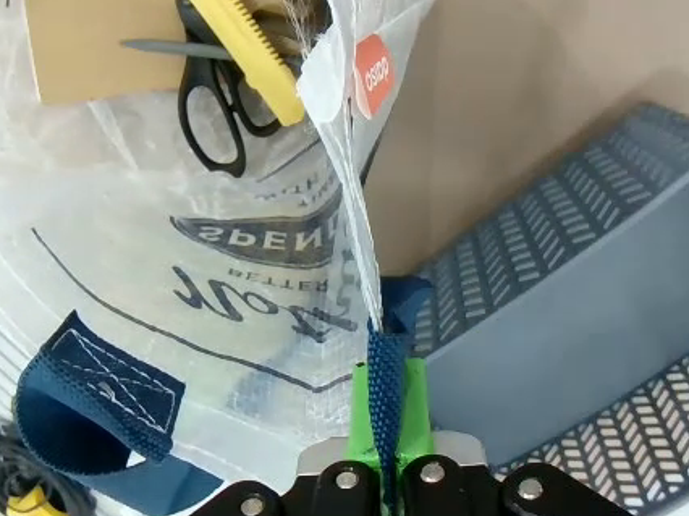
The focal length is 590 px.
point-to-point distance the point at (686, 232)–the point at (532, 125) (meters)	0.15
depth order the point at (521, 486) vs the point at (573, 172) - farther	point at (573, 172)
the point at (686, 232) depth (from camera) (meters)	0.40
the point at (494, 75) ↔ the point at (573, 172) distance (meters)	0.08
